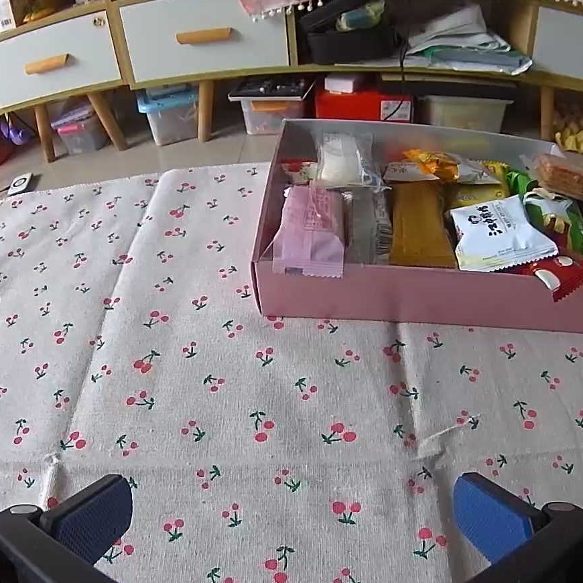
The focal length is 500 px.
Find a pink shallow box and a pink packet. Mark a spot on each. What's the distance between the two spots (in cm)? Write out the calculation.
Pink shallow box: pixel (413, 295), depth ≈ 28.7 cm
Pink packet: pixel (309, 243), depth ≈ 27.4 cm
Difference across the image ≈ 6.8 cm
Depth difference = 28.7 - 27.4 = 1.3 cm
Straight-line distance = sqrt(difference across the image^2 + depth difference^2) = sqrt(6.8^2 + 1.3^2) = 6.9 cm
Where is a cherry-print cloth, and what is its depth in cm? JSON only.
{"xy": [93, 334], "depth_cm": 31.8}
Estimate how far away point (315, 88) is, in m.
1.038
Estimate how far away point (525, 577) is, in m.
0.068
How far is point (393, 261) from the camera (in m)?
0.303
